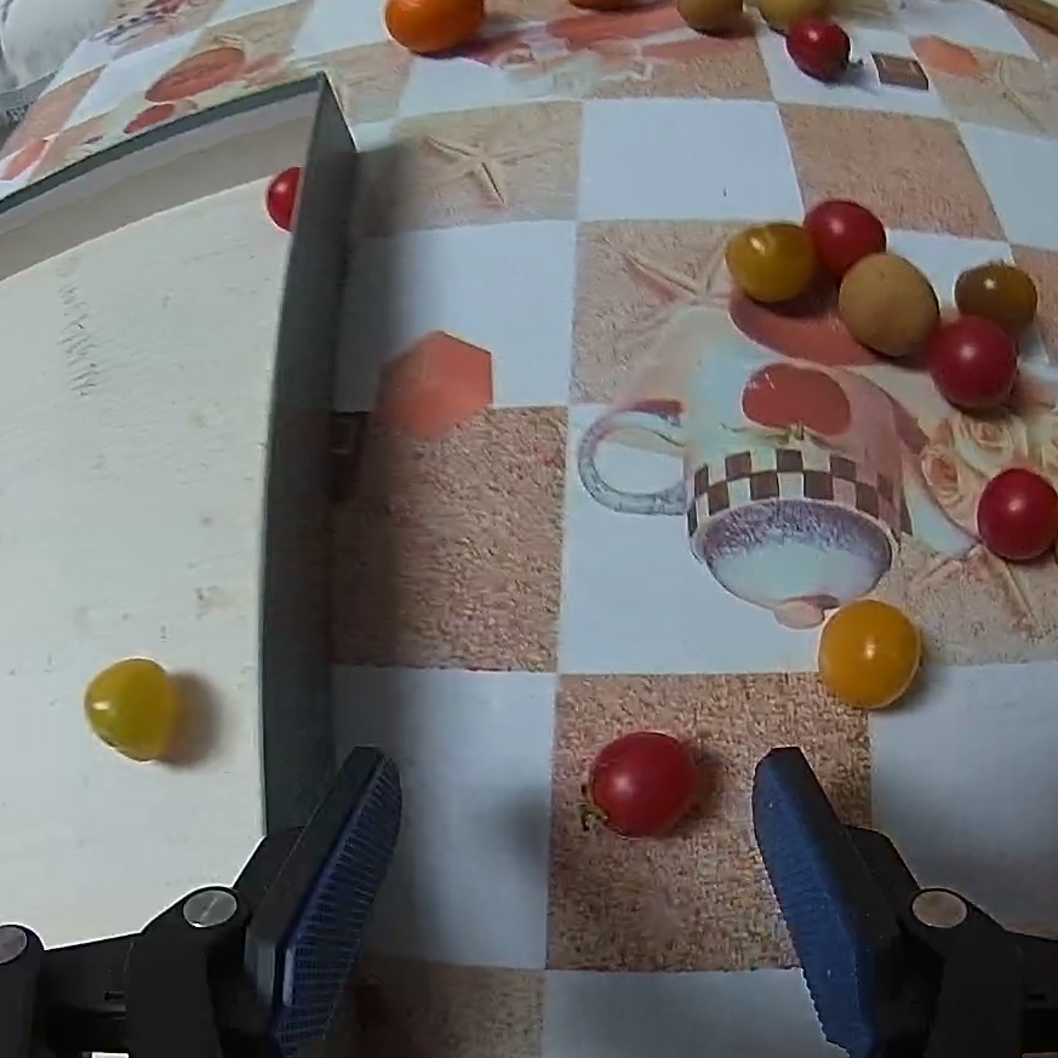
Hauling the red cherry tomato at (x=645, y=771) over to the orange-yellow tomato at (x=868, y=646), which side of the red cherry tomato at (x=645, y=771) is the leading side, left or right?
right
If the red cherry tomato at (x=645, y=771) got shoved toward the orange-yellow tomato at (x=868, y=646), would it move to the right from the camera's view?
yes
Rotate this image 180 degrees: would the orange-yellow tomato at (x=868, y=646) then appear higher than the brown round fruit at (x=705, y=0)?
yes
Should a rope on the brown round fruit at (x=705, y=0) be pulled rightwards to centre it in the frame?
no
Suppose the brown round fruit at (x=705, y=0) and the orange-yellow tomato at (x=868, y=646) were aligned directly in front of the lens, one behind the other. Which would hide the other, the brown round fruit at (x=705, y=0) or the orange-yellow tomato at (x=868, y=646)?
the orange-yellow tomato
